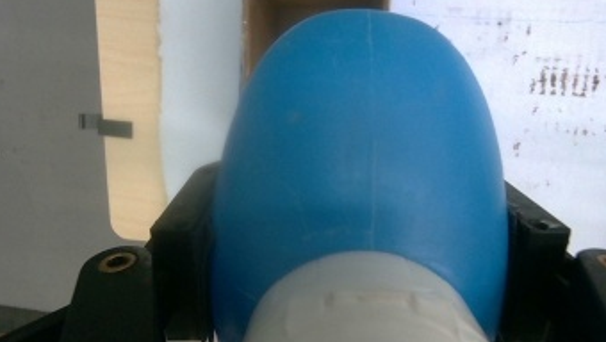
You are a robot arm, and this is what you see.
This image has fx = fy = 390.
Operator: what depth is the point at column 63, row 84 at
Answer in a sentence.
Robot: It's 43.1 inches away.
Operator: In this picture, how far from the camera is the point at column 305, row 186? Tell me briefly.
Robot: 2.8 inches or so.
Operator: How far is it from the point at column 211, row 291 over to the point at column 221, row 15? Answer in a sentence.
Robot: That's roughly 16.1 inches.
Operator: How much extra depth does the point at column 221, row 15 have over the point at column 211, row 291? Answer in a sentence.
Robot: Depth difference is 13.7 inches.
